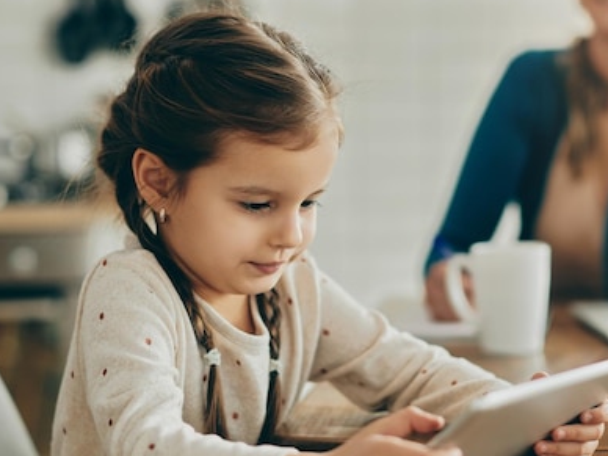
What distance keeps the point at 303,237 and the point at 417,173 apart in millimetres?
2496

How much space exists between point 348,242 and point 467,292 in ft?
6.28

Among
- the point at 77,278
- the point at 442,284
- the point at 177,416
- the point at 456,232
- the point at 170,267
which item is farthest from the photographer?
the point at 77,278

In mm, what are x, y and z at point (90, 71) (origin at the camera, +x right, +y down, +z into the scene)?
(-667, -490, 3360)

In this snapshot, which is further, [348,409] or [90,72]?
[90,72]

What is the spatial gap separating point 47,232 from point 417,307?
5.02ft

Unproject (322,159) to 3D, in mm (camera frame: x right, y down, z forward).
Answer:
(15, -58, 889)

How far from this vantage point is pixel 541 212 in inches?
72.0

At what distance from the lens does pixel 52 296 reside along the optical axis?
9.46 ft

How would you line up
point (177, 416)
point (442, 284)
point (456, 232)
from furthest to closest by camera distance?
1. point (456, 232)
2. point (442, 284)
3. point (177, 416)

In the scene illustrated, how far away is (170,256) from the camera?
0.95 meters

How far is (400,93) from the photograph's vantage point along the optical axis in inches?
132

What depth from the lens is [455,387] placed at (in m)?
0.95

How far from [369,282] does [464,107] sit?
2.09 feet

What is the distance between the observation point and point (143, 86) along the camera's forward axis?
0.95 meters

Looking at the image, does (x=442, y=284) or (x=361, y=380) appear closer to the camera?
(x=361, y=380)

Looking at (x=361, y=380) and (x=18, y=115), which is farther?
(x=18, y=115)

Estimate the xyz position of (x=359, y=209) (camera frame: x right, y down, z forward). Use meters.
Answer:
(0.18, -0.06, 3.37)

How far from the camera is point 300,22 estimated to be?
11.0ft

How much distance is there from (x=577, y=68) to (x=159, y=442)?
131 centimetres

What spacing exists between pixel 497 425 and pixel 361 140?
107 inches

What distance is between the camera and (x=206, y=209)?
35.0 inches

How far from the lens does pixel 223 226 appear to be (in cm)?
88
